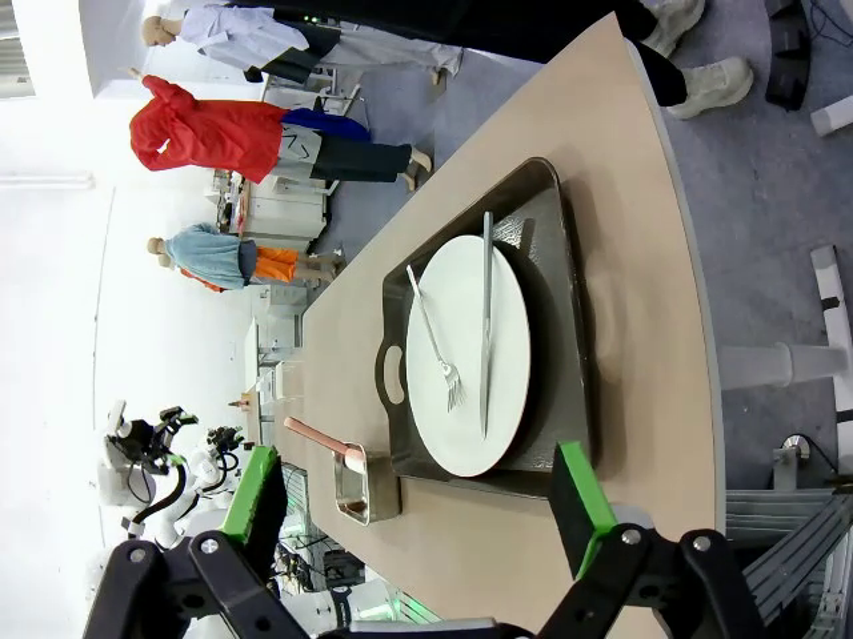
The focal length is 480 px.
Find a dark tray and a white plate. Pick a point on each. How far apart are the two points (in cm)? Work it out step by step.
Dark tray: at (535, 232), depth: about 44.0 cm
White plate: at (451, 280), depth: about 55.0 cm
Gap in the image plane: about 8.2 cm
Depth gap = 55.0 - 44.0 = 11.0 cm
Total distance = sqrt(gap in the image plane^2 + depth gap^2) = sqrt(8.2^2 + 11.0^2) = 13.7 cm
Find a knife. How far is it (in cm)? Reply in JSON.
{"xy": [487, 218], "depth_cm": 46.1}
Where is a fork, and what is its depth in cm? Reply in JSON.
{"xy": [451, 376], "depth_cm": 54.5}
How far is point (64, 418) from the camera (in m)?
3.716
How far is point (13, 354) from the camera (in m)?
3.526
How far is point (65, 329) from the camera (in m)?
3.891
